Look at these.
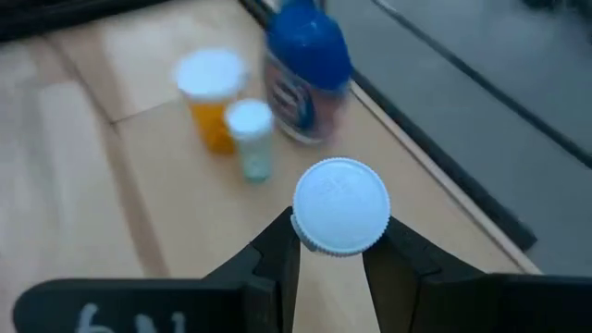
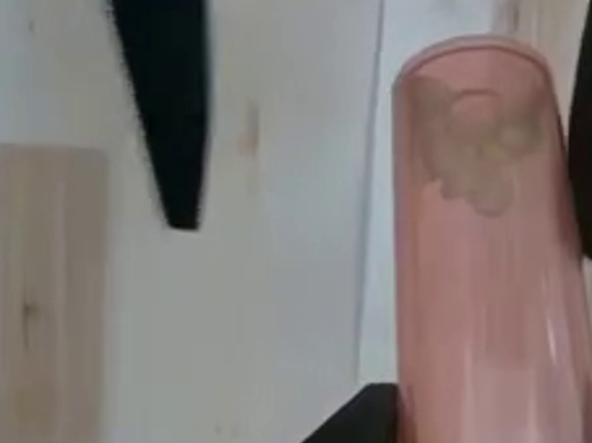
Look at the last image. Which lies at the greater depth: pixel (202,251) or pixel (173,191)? pixel (202,251)
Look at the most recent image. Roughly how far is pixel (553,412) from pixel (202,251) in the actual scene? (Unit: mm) 242
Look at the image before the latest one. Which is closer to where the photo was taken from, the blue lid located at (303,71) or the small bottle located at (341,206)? small bottle
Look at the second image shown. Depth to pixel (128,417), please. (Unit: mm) 316
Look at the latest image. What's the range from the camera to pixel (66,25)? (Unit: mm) 313
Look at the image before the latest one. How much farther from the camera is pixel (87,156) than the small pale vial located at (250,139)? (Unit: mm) 106
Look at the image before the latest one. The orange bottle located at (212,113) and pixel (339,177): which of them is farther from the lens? orange bottle located at (212,113)
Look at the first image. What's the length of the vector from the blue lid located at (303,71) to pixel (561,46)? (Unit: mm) 2433
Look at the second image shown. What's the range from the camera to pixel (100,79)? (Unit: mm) 314
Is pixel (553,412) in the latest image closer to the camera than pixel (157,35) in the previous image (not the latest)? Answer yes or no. yes
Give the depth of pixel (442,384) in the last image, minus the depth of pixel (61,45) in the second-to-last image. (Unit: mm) -282
